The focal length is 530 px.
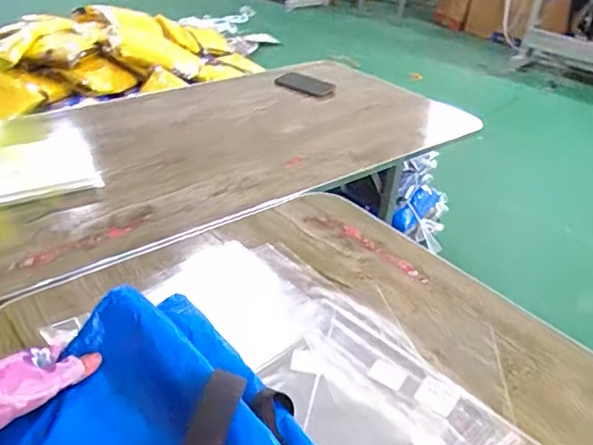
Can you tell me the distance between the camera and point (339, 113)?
4.359ft

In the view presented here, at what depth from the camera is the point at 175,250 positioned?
79.1cm

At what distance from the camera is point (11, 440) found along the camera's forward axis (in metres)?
0.462

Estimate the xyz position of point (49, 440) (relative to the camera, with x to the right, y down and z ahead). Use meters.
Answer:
(-0.212, 0.187, 0.457)

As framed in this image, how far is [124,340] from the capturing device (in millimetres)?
506

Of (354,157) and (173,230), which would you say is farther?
(354,157)

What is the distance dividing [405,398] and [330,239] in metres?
0.321

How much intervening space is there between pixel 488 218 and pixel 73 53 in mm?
1809

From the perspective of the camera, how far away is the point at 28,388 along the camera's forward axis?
451 millimetres

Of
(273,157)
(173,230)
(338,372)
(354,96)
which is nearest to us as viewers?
(338,372)

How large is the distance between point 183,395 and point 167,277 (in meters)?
0.289

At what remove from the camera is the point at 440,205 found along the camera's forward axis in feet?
5.390

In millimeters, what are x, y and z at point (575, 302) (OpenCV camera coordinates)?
(790, 226, 1506)

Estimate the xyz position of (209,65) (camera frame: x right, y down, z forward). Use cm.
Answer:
(-42.7, -76.9, 261.0)

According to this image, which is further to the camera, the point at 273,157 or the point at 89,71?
the point at 89,71

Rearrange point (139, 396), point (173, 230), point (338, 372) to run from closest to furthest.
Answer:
point (139, 396), point (338, 372), point (173, 230)

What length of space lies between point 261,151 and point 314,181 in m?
0.163

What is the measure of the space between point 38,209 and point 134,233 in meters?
0.183

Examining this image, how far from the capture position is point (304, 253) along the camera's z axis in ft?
2.689

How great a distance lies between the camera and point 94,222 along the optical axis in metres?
0.838

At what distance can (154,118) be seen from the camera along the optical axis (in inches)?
48.07

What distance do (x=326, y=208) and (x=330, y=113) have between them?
0.478 meters

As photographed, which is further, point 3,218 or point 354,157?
point 354,157
